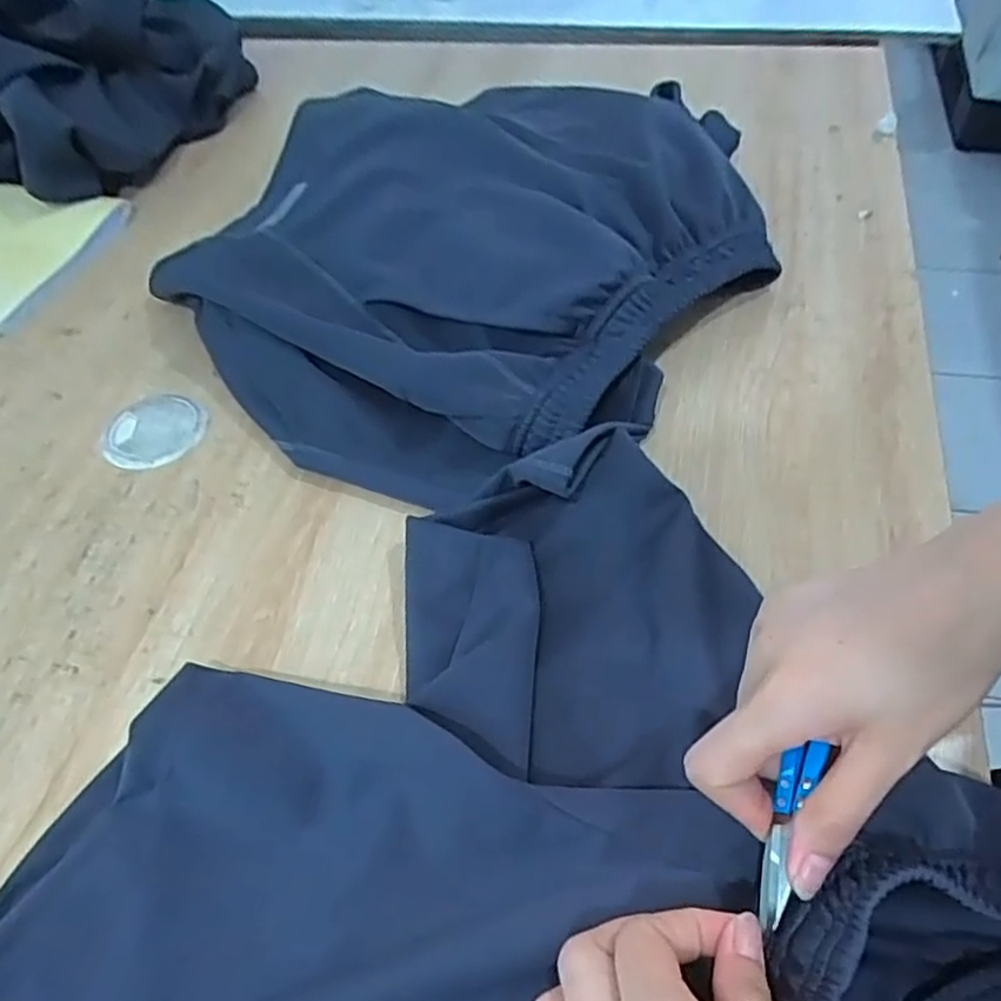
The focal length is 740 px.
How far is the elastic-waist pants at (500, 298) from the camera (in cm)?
52.7
